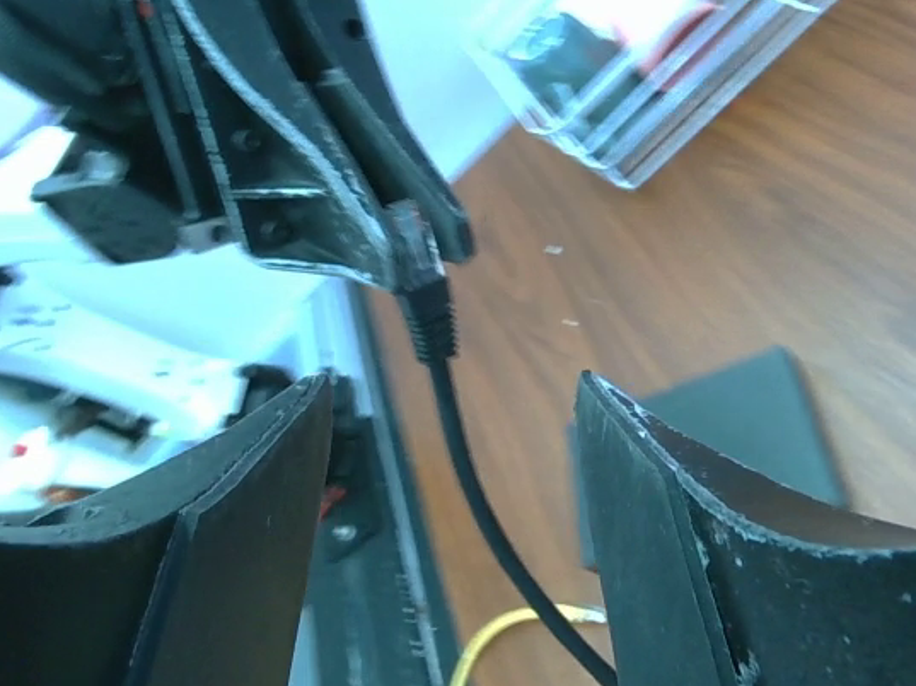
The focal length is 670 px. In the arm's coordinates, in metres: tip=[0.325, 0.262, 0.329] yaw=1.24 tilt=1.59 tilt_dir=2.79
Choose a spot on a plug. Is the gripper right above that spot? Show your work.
Plug: pixel (423, 282)
Where the gripper would land: (866, 652)
Gap right in the picture ≈ -0.003 m
Gap up in the picture ≈ 0.027 m
Picture right, in the arm's axes = (cos(yaw), sin(yaw)) = (cos(1.24), sin(1.24)) = (0.325, 0.946)
Picture up, in the arm's axes = (-sin(yaw), cos(yaw)) = (-0.946, 0.325)
Move = gap right × picture right + gap up × picture up = -0.003 × (0.325, 0.946) + 0.027 × (-0.946, 0.325) = (-0.027, 0.006) m
New position = tip + move = (0.325, 0.262) + (-0.027, 0.006) = (0.298, 0.268) m
Distance to move = √((-0.027)² + 0.006²) = 0.028 m
Lined up (within 0.02 m)? 0.028 ≥ 0.02, so no
